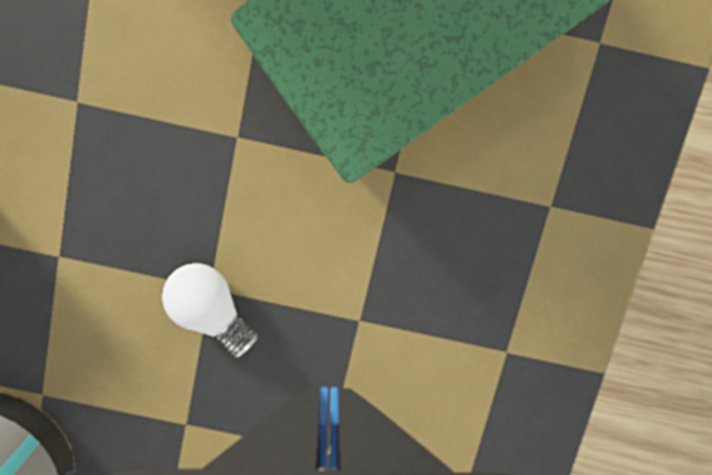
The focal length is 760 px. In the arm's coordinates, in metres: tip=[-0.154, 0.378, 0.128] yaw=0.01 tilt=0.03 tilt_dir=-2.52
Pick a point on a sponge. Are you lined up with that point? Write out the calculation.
Sponge: at (392, 61)
Going straight down, the gripper lands at: (338, 260)
Offset right in the image ≈ 0.017 m
Offset up in the image ≈ 0.073 m
Image right, in the arm's axes = (cos(yaw), sin(yaw)) = (cos(0.01), sin(0.01)) = (1.000, 0.010)
Image up, in the arm's axes = (-sin(yaw), cos(yaw)) = (-0.010, 1.000)
Move = offset right × image right + offset up × image up = 0.017 × (1.000, 0.010) + 0.073 × (-0.010, 1.000) = (0.016, 0.073) m
Target = tip + move = (-0.154, 0.378) + (0.016, 0.073) = (-0.138, 0.451) m
Distance to move = √(0.016² + 0.073²) = 0.075 m
Lined up (within 0.02 m)? 0.075 ≥ 0.02, so no
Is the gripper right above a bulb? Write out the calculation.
Bulb: at (206, 307)
Going straight down, the gripper lands at: (338, 260)
Offset right in the image ≈ -0.046 m
Offset up in the image ≈ -0.012 m
Image right, in the arm's axes = (cos(yaw), sin(yaw)) = (cos(0.01), sin(0.01)) = (1.000, 0.010)
Image up, in the arm's axes = (-sin(yaw), cos(yaw)) = (-0.010, 1.000)
Move = offset right × image right + offset up × image up = -0.046 × (1.000, 0.010) + (-0.012) × (-0.010, 1.000) = (-0.046, -0.012) m
Target = tip + move = (-0.154, 0.378) + (-0.046, -0.012) = (-0.200, 0.366) m
Distance to move = √((-0.046)² + (-0.012)²) = 0.048 m
Lined up (within 0.02 m)? 0.048 ≥ 0.02, so no
